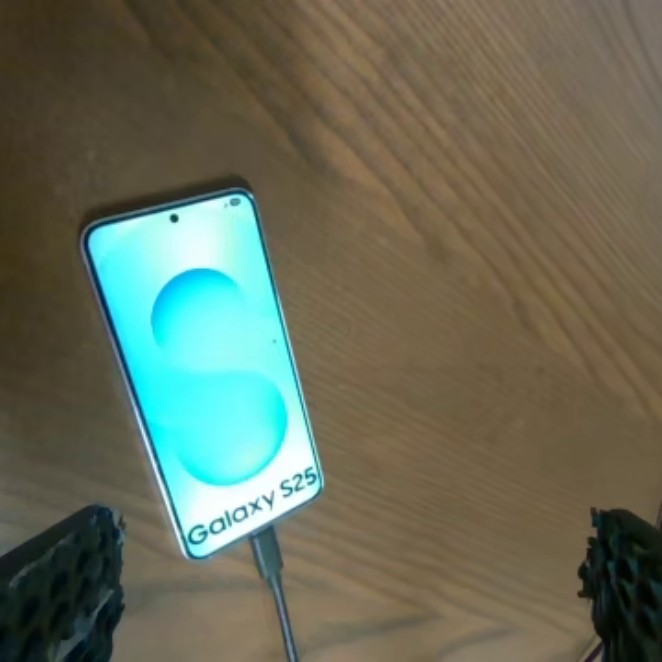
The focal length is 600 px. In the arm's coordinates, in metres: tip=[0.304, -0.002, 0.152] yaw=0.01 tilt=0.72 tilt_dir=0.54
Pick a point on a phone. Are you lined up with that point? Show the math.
Phone: at (177, 263)
Going straight down, the gripper lands at: (90, 380)
Offset right in the image ≈ 0.030 m
Offset up in the image ≈ 0.044 m
Image right, in the arm's axes = (cos(yaw), sin(yaw)) = (cos(0.01), sin(0.01)) = (1.000, 0.010)
Image up, in the arm's axes = (-sin(yaw), cos(yaw)) = (-0.010, 1.000)
Move = offset right · image right + offset up · image up = 0.030 · (1.000, 0.010) + 0.044 · (-0.010, 1.000) = (0.030, 0.044) m
Target = tip + move = (0.304, -0.002) + (0.030, 0.044) = (0.334, 0.042) m
Length of the move = √(0.030² + 0.044²) = 0.053 m
Lined up (within 0.02 m)? 0.053 ≥ 0.02, so no
